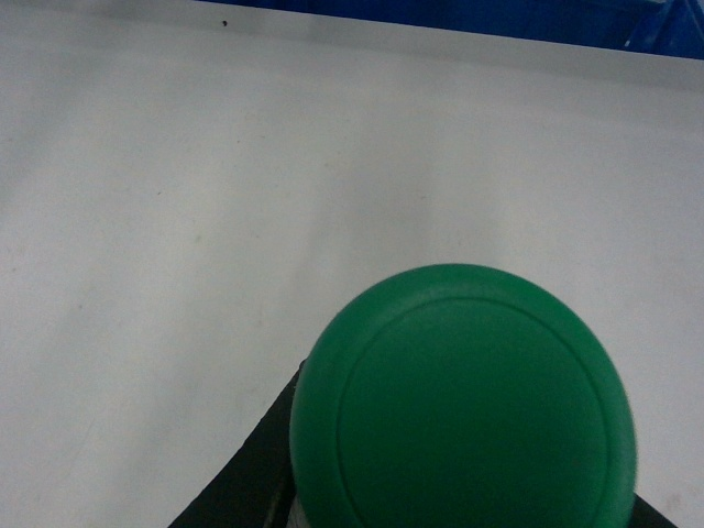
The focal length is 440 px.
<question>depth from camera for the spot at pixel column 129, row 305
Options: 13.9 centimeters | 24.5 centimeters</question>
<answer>24.5 centimeters</answer>
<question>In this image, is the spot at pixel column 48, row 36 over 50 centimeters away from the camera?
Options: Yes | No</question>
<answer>No</answer>
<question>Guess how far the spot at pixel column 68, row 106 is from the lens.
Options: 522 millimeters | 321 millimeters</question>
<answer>321 millimeters</answer>
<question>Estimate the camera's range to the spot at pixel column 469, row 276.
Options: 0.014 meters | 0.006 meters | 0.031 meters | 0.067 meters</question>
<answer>0.067 meters</answer>
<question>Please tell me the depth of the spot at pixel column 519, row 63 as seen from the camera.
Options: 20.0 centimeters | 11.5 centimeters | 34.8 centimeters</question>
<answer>34.8 centimeters</answer>
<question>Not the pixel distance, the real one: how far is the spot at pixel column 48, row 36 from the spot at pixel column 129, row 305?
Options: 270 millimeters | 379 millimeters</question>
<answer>270 millimeters</answer>
